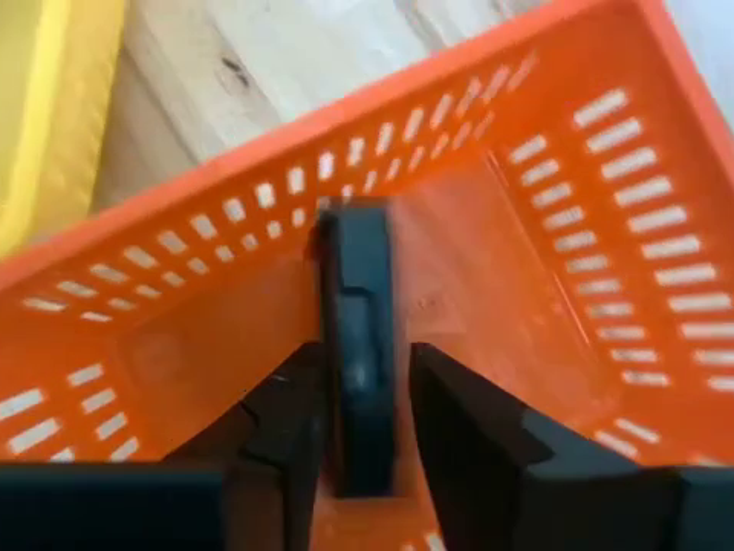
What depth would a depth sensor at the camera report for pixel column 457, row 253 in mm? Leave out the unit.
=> 149
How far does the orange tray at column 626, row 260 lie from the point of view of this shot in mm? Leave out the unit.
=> 132
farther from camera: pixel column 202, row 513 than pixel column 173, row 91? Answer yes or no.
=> no
